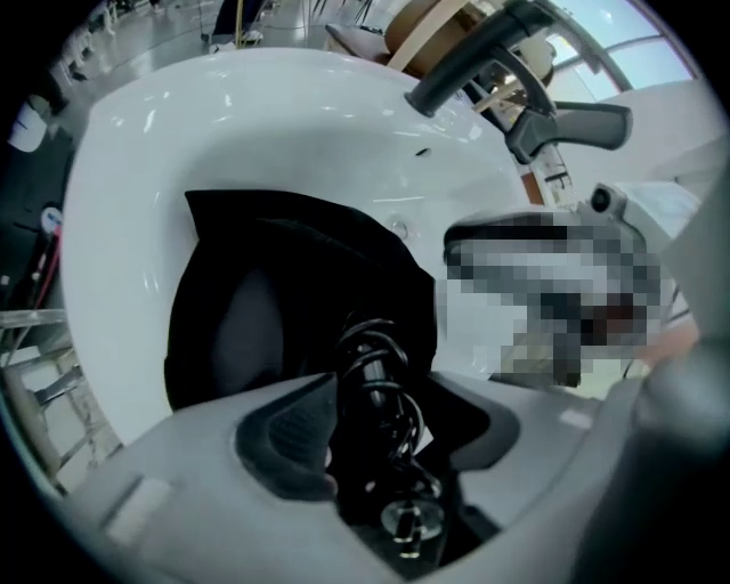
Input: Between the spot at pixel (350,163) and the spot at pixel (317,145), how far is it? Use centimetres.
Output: Looks like 4.2 centimetres.
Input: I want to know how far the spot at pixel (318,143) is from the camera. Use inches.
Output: Around 4.7 inches.
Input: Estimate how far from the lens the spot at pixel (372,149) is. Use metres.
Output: Maybe 0.149 metres.
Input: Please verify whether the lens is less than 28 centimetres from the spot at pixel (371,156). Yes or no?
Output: Yes
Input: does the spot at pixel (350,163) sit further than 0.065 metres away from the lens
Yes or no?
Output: Yes
